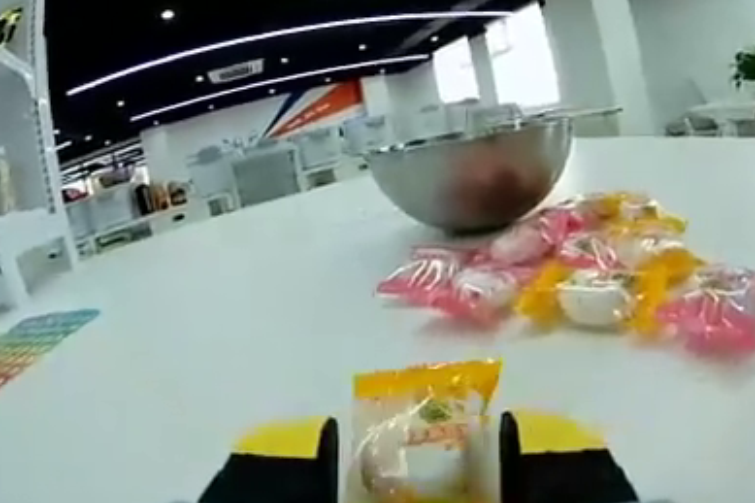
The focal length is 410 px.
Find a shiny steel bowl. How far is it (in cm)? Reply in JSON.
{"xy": [455, 183], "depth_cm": 30.6}
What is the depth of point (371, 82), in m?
6.233
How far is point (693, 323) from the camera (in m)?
0.137
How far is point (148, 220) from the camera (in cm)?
198.9
